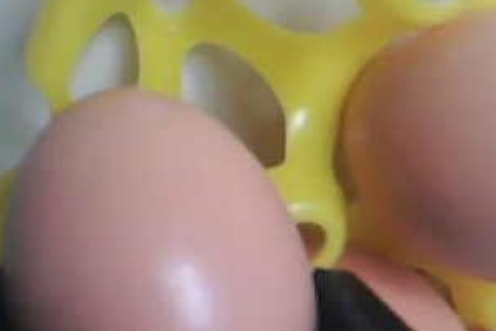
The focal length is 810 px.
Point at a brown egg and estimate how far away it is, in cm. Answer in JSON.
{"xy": [159, 284], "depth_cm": 9.5}
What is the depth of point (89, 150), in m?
0.105
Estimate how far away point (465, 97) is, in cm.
11.7
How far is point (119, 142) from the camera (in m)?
0.105
